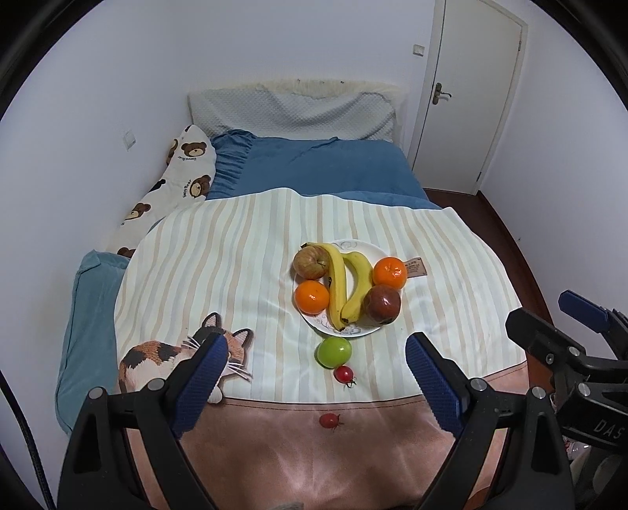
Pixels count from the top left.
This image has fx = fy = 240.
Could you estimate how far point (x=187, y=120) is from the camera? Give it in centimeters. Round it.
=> 124 cm
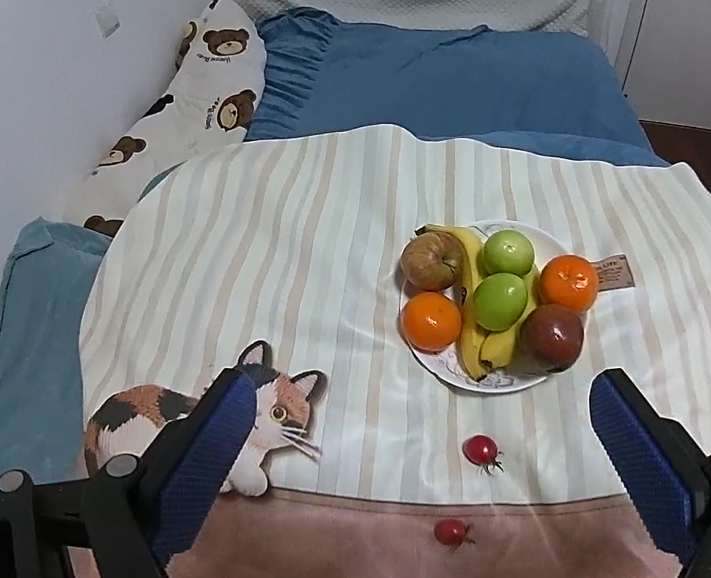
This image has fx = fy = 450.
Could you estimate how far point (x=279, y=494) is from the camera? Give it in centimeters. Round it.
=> 38 cm
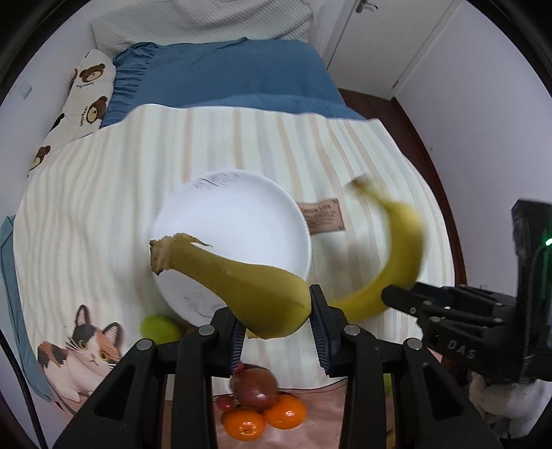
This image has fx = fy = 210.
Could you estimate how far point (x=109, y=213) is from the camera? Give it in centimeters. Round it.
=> 25 cm
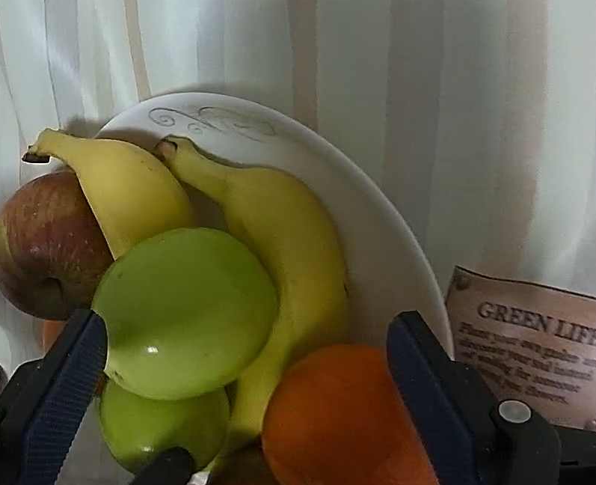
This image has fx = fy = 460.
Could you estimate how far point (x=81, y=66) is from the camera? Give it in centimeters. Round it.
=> 18 cm
